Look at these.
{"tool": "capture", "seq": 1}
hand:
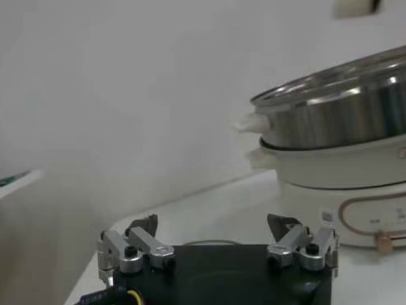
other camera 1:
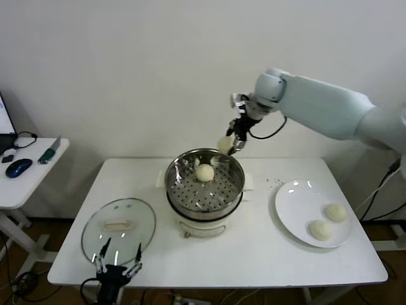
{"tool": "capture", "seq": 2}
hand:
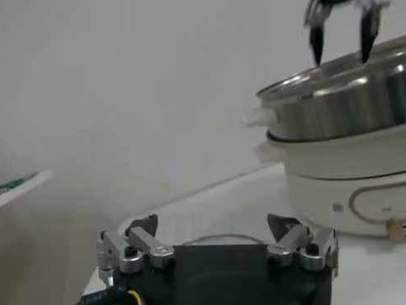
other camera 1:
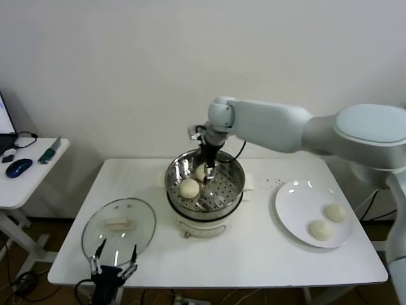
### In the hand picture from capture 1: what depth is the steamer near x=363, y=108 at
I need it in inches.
11.6

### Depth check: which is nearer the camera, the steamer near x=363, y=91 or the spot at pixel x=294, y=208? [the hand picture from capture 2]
steamer near x=363, y=91

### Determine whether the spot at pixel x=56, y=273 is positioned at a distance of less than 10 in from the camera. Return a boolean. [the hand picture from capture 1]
false

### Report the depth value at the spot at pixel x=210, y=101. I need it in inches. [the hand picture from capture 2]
28.3

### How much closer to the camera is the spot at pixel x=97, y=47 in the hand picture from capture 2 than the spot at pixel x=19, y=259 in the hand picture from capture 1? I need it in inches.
4.2

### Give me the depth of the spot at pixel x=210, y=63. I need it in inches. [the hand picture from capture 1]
27.4

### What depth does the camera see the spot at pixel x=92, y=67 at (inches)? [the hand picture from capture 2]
27.3

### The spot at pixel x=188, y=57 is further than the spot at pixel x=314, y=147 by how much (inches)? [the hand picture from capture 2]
13.5

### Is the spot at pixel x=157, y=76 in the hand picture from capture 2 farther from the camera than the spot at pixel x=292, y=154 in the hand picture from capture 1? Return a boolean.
true

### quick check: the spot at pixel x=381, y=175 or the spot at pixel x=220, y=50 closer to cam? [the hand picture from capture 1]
spot at pixel x=381, y=175

